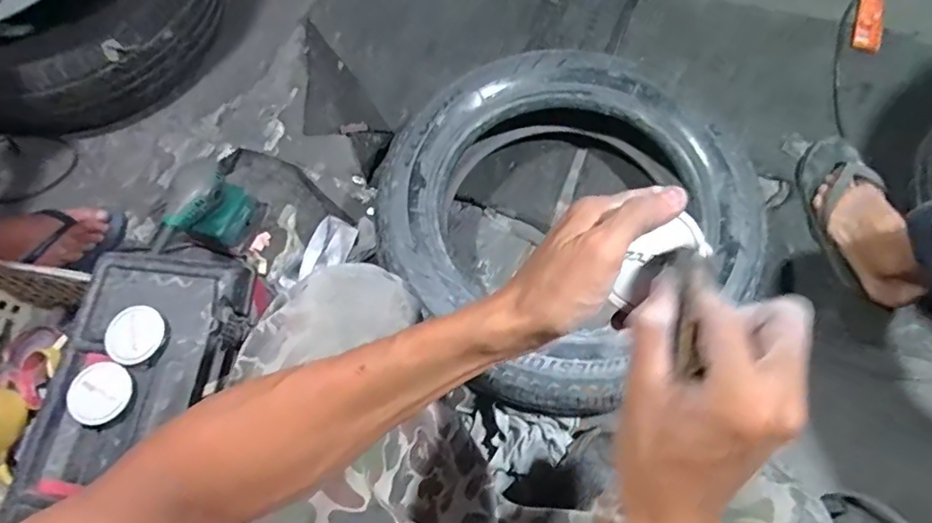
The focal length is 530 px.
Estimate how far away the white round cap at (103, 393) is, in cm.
58.9
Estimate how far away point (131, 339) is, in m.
0.61
